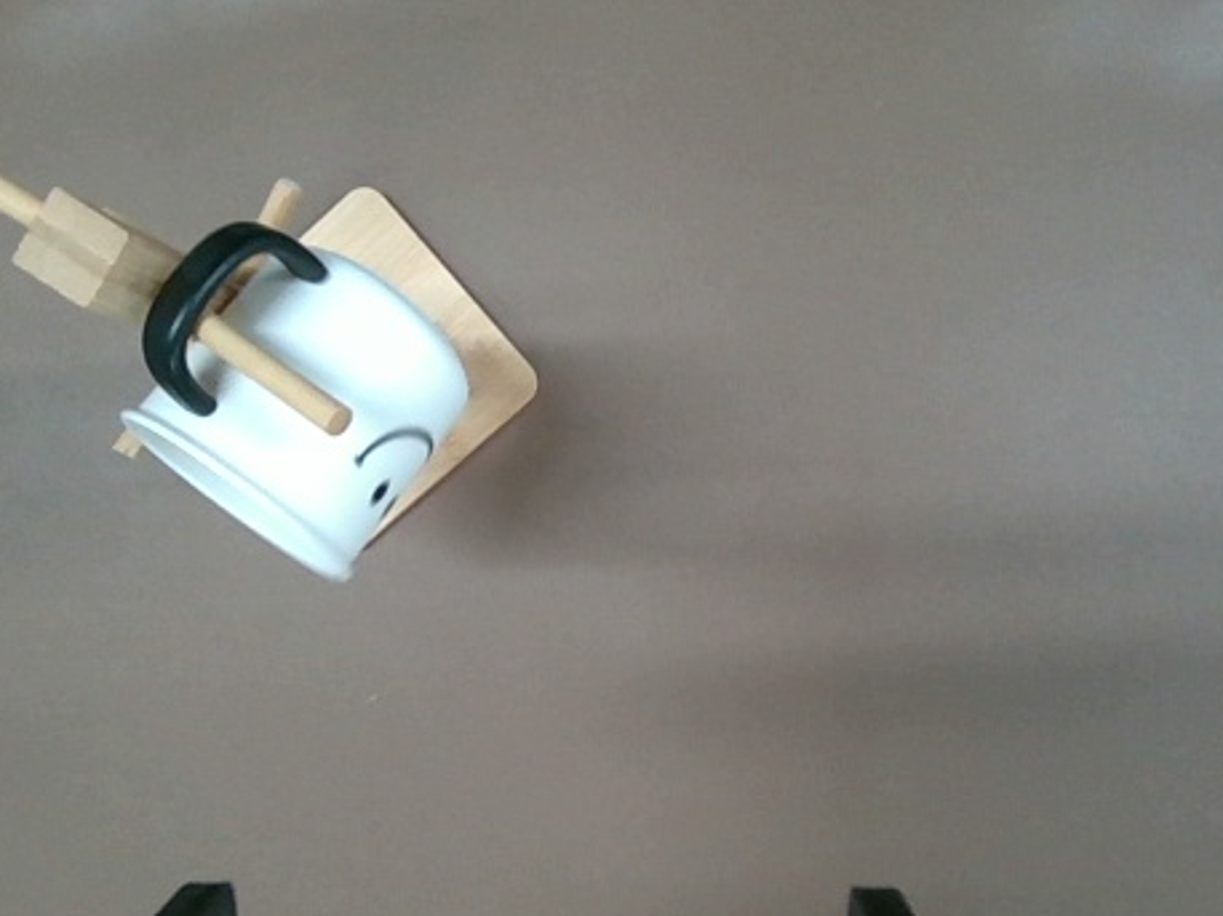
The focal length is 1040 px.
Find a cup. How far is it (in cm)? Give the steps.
Position in the image: (308, 487)
Opposite edges: (225, 509), (392, 287)
Apparent span = √((392 − 225)² + (509 − 287)²) = 278 px
Actual span ≈ 9.3 cm
Distance = focal length × actual span ÷ apparent span = 1040 × 9.3 ÷ 278 = 34.8 cm
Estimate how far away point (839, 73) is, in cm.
61.3
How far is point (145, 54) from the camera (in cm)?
61.6
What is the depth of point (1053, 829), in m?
0.642
